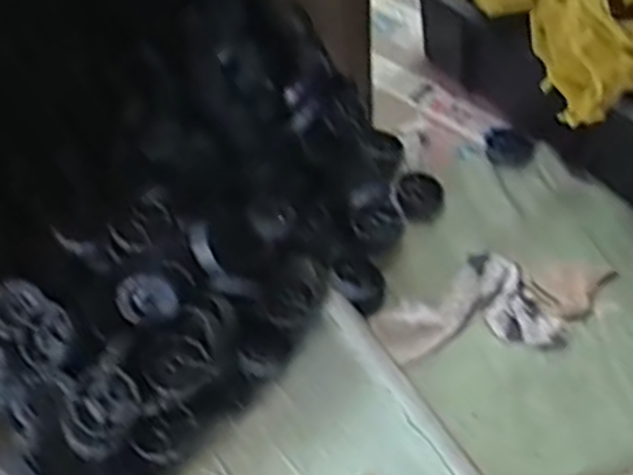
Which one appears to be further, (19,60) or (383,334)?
(19,60)

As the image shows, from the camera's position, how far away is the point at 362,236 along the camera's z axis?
59.3 centimetres

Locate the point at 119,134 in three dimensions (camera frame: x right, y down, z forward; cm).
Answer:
(-15.7, -8.2, 64.7)

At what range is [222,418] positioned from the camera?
20.20 inches

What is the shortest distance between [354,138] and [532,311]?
212mm

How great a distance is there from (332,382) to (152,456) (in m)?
0.127

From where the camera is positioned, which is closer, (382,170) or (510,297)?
(510,297)

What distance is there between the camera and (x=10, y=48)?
0.653 meters

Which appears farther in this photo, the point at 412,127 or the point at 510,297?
the point at 412,127

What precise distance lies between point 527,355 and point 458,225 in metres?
0.128

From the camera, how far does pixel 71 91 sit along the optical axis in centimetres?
65.4

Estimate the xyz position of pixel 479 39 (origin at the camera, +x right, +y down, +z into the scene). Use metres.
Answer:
(0.136, -0.164, 0.647)

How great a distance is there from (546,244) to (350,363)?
7.26 inches

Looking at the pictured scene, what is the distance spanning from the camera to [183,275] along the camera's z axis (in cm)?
52.1

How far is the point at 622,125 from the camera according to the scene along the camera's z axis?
543 mm

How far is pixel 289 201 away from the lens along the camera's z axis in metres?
0.593

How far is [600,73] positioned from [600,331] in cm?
17.7

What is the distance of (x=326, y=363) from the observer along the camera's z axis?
0.545 meters

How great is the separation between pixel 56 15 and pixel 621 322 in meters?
0.509

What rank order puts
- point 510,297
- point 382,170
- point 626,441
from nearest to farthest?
point 626,441 → point 510,297 → point 382,170

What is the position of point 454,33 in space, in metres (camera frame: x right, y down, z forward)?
(0.120, -0.175, 0.671)

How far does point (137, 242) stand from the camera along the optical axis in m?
0.540

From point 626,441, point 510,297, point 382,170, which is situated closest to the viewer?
point 626,441
